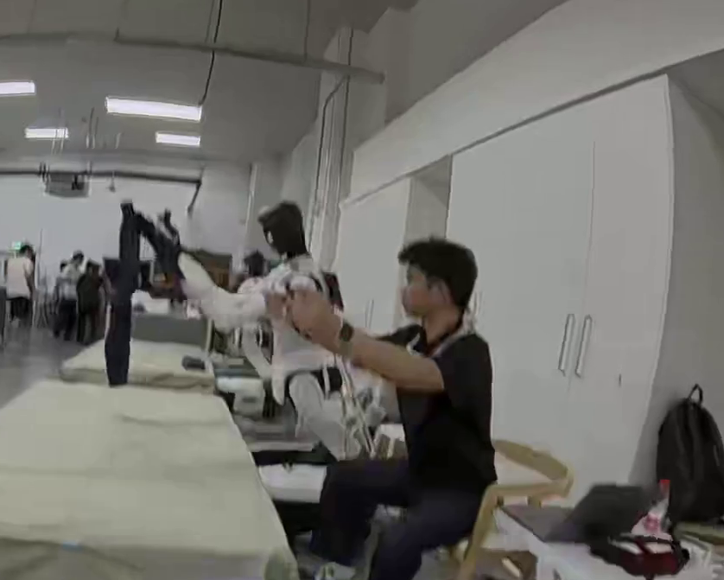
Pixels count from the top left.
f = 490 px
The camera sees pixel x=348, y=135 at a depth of 6.50 m.
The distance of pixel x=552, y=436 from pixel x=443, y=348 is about 0.95 m.
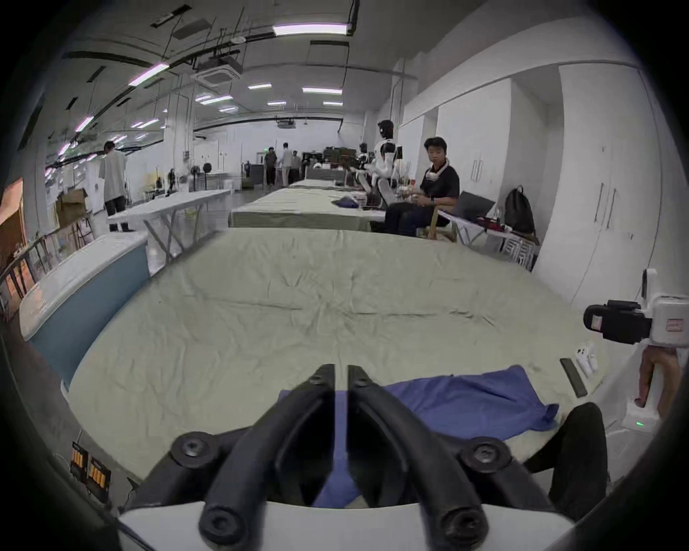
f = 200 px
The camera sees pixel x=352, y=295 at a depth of 0.60 m.
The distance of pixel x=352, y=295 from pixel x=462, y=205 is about 1.16 m.
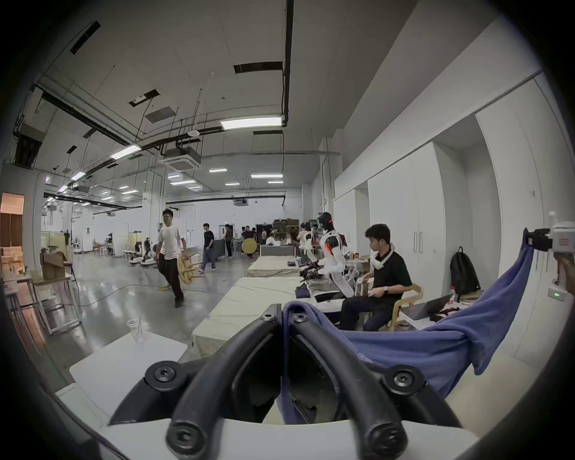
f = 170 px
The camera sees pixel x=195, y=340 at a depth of 1.05 m.
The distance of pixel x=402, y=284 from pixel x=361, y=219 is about 2.65 m.
